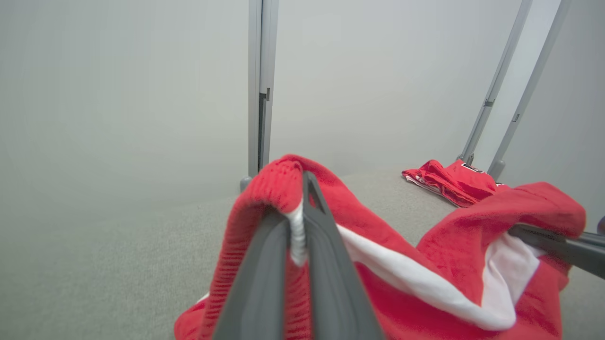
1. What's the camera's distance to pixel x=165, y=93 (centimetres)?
About 51.4 cm
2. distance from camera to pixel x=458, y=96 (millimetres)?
About 974 mm
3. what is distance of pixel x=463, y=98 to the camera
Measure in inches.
About 39.4 in
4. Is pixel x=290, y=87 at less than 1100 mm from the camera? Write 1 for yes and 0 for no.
1
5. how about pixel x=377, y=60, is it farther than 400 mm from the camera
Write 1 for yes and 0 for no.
1
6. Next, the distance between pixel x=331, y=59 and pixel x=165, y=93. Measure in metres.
About 0.439 m
